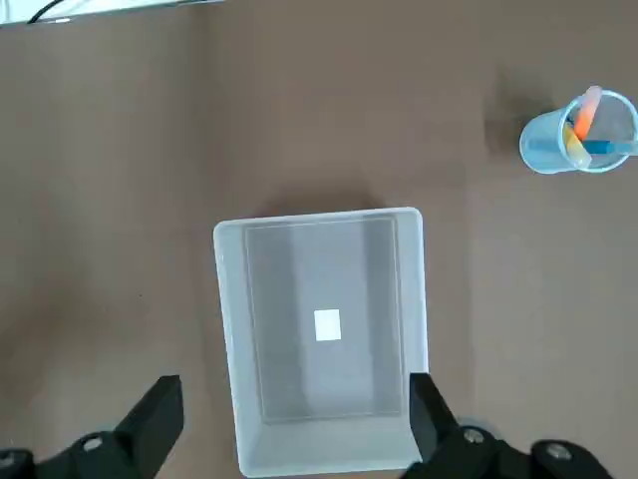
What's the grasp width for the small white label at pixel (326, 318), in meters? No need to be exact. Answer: 0.03 m
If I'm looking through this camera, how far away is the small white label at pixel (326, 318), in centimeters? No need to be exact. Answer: 55 cm
